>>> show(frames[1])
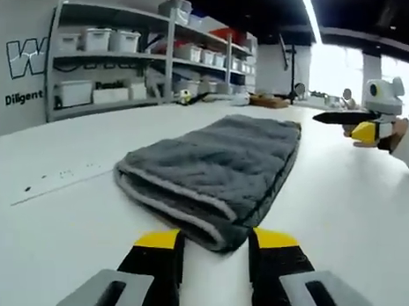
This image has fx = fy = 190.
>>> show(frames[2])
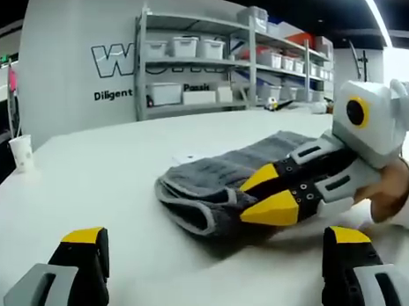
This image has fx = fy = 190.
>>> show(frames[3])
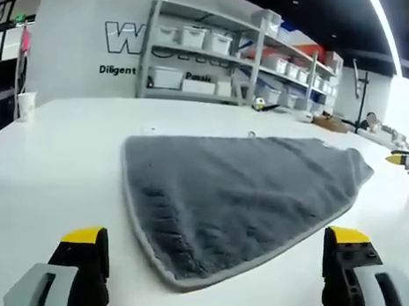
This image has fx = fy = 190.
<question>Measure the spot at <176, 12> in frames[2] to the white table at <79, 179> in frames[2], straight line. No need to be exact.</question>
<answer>My estimate is 2.9 meters.</answer>
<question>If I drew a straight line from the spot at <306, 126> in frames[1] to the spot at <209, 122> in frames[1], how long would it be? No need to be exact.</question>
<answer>0.3 meters</answer>
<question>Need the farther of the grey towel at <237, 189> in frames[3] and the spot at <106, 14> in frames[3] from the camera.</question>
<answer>That would be the spot at <106, 14> in frames[3].</answer>
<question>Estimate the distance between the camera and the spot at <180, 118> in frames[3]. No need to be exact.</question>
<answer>The depth is 0.6 meters.</answer>
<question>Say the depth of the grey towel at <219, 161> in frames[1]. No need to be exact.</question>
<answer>0.2 meters.</answer>
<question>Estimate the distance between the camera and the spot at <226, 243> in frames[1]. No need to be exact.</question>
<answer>Looks like 0.1 meters.</answer>
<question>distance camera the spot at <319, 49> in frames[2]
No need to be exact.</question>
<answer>3.8 meters or so.</answer>
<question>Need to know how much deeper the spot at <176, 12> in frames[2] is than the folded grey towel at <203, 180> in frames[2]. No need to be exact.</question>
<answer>My estimate is 2.0 meters.</answer>
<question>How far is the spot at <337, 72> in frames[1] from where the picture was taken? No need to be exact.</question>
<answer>About 4.2 meters from the camera.</answer>
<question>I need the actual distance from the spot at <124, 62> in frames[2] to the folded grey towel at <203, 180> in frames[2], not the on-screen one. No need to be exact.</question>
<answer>Close to 2.5 meters.</answer>
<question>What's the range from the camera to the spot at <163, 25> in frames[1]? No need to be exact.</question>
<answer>2.2 meters or so.</answer>
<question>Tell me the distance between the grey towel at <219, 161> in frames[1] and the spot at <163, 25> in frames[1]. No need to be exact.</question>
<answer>They're about 2.8 meters apart.</answer>
